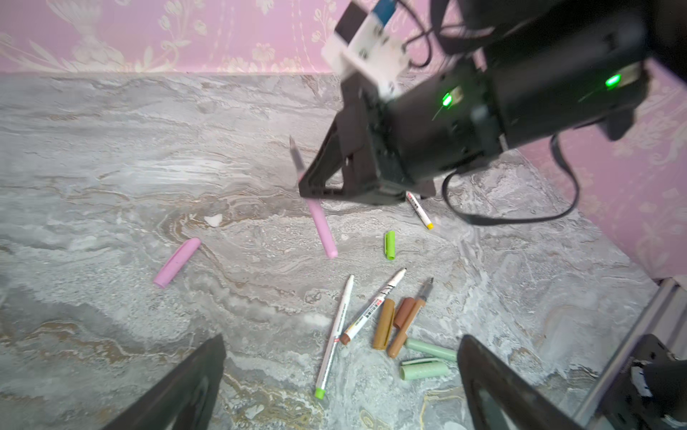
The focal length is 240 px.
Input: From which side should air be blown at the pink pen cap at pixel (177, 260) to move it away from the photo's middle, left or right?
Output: right
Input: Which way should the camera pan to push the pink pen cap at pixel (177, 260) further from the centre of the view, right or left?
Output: right
